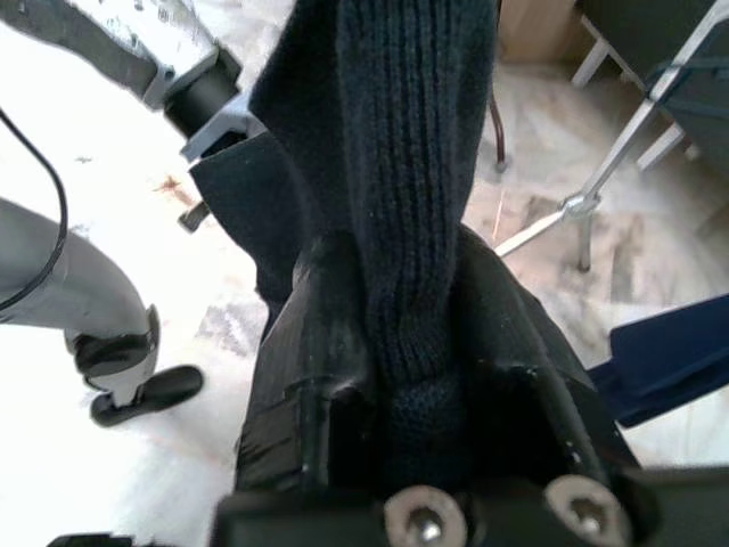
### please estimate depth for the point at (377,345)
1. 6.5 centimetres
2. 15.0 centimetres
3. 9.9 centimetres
1.

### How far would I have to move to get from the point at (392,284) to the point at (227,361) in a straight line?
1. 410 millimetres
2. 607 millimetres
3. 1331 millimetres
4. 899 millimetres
4.

